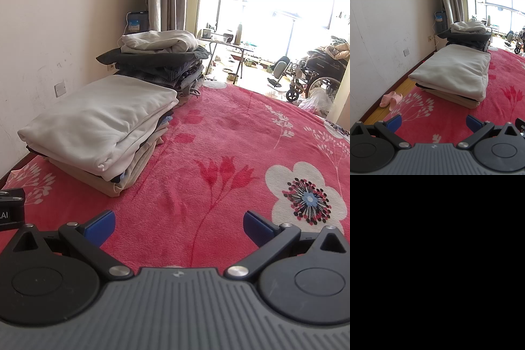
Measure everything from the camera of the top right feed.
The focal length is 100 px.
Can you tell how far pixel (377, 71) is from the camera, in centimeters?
about 95 centimeters

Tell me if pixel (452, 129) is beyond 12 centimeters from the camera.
yep

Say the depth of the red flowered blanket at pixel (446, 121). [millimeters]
about 328 millimeters

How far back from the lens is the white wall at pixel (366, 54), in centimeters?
about 78 centimeters

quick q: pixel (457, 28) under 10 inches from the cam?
nope

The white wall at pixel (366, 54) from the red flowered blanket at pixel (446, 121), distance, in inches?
about 38 inches

